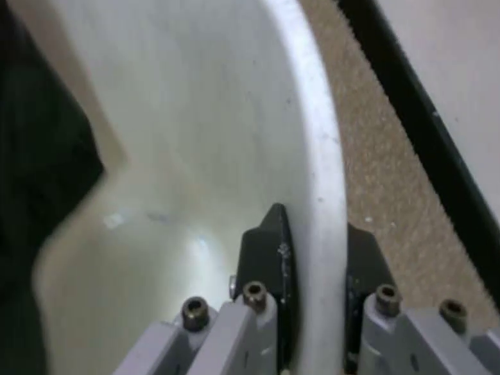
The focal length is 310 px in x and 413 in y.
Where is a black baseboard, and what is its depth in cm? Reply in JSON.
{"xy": [493, 258], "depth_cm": 39.4}
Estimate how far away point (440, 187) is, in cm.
42.9
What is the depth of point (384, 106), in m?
0.46
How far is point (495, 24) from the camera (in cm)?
30.9
